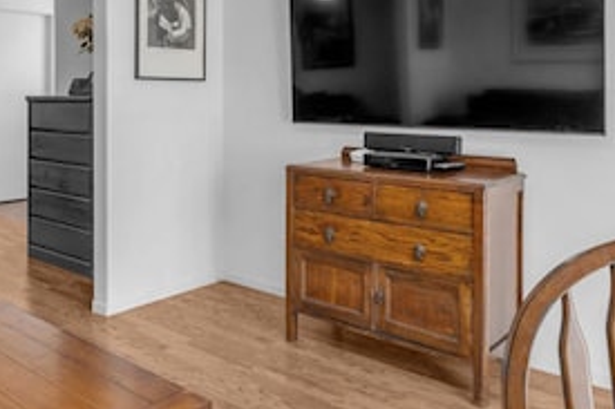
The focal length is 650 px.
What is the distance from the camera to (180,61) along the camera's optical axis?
3.61 m

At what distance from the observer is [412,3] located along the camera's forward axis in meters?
3.01

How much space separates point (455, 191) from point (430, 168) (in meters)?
0.26

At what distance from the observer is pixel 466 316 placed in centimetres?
272

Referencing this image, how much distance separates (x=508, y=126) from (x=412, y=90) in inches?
18.1

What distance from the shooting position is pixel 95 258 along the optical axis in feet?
11.5

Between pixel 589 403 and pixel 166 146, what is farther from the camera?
pixel 166 146

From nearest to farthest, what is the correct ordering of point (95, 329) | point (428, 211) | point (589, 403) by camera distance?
point (589, 403), point (428, 211), point (95, 329)

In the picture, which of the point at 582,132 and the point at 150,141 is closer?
the point at 582,132

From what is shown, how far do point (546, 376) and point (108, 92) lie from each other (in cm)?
240

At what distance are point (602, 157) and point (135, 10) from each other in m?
2.31

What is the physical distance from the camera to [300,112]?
352 cm

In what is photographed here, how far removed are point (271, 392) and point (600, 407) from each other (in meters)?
1.23

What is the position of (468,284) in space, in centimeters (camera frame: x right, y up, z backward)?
(59, -29, -269)

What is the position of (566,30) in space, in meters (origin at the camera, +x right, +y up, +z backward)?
(1.00, 0.71, -2.67)

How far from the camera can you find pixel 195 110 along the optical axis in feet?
12.4

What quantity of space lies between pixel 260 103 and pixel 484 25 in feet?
4.60

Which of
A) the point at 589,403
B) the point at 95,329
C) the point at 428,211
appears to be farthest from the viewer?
the point at 95,329

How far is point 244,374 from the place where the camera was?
9.42 feet

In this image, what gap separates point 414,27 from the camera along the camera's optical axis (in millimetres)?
3029

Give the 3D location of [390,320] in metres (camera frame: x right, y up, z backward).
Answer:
(0.32, -0.46, -2.91)

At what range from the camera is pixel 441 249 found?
2722 millimetres

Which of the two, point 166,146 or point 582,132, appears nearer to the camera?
point 582,132
